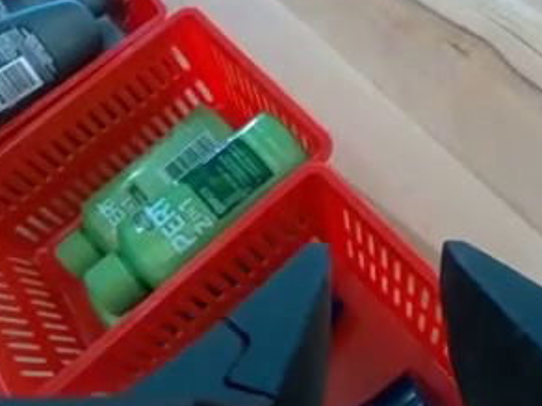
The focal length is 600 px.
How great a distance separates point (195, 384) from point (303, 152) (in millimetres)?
184

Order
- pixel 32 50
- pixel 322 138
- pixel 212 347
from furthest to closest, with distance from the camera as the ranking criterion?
pixel 32 50 → pixel 322 138 → pixel 212 347

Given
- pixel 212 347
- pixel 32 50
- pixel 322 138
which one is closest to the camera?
pixel 212 347

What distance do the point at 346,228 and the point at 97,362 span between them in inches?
4.02

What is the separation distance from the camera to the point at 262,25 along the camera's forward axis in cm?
34.9

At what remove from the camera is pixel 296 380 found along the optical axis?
0.228 ft

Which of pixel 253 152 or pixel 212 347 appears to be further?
pixel 253 152

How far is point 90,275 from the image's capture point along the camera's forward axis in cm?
24.7

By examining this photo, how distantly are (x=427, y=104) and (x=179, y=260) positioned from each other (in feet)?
0.474

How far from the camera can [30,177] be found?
0.296 metres

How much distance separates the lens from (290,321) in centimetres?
7.5

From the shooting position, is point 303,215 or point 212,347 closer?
point 212,347

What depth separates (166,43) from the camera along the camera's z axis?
29.2 centimetres

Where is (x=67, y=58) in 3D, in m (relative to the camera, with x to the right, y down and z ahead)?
(-0.093, -0.067, 0.288)

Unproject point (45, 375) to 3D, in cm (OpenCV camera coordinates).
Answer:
(-8.7, 6.7, 25.1)

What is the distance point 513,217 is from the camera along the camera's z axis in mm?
256

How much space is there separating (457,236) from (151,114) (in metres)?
0.162

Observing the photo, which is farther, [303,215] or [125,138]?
[125,138]

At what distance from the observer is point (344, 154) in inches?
11.65

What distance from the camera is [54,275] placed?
1.018ft

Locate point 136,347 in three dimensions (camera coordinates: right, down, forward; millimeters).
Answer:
(-49, 53, 232)

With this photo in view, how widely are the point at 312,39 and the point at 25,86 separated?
0.481 ft

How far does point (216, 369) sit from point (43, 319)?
0.239 m
